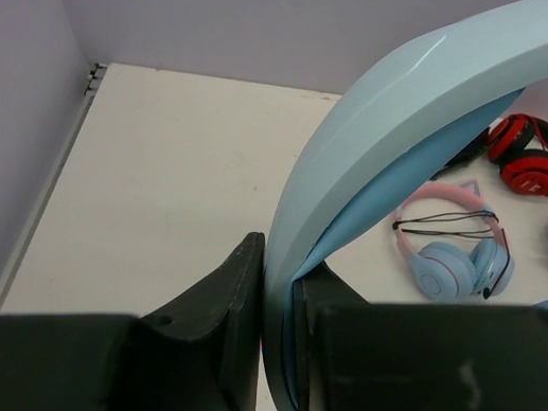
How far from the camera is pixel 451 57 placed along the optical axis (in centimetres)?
8.4

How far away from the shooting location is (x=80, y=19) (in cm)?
71.6

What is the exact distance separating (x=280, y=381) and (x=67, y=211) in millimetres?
600

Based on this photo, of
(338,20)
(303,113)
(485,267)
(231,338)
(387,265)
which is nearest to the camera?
(231,338)

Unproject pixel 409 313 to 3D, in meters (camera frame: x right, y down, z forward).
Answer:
(0.011, 0.009, 0.034)

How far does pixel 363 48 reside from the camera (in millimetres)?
705

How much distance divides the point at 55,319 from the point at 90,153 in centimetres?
71.2

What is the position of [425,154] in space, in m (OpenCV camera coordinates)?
(0.034, -0.012, 0.092)

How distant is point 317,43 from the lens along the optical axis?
2.325 feet

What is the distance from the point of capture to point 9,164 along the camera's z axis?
0.601 metres

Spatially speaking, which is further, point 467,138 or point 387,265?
point 387,265

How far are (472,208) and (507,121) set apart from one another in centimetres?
17.7

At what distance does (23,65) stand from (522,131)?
79.4 cm

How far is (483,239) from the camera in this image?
59.2cm

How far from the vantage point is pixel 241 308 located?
0.083 m

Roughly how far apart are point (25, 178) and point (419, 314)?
0.725 m

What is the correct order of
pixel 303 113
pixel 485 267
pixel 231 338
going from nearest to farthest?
pixel 231 338
pixel 485 267
pixel 303 113

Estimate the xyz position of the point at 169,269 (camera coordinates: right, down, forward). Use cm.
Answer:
(-14.8, 9.1, 59.7)

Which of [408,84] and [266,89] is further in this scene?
[266,89]

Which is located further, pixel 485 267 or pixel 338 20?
pixel 338 20

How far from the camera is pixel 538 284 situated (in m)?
0.630

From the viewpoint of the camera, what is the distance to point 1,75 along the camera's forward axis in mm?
563

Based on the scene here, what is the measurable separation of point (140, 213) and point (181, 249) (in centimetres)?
8.8
